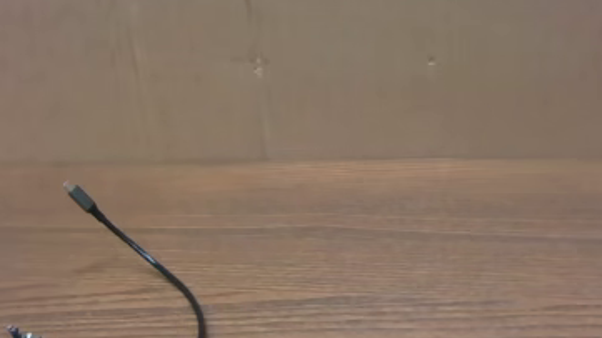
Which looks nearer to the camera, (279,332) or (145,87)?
(279,332)

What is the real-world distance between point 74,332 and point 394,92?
39.7 centimetres

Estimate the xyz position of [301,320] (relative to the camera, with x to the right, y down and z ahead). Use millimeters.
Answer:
(0, 109, 390)

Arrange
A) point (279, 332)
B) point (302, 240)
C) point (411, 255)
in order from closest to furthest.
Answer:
point (279, 332) < point (411, 255) < point (302, 240)

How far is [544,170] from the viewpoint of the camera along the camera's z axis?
0.568 m

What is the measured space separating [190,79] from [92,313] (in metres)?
0.314

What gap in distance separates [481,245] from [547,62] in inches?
9.08

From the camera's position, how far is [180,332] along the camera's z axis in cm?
38.9

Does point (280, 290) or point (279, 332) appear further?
point (280, 290)

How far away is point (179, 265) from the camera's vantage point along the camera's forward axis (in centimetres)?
47.0

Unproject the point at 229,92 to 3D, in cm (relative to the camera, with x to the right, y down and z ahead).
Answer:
(-8.4, -9.0, 64.0)

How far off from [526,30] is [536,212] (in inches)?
7.53

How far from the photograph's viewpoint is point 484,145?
23.91 inches

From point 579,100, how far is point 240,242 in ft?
1.258

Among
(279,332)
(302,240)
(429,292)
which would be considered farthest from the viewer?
(302,240)

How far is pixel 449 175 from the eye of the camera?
0.577 m

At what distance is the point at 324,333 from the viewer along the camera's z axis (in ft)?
1.228

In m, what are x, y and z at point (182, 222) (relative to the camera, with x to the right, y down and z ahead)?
(-0.117, 0.053, 0.539)

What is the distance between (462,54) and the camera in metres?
0.572

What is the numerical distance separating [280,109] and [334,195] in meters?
0.135

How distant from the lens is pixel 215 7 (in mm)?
602

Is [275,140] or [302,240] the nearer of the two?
[302,240]

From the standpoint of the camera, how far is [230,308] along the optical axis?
409 millimetres
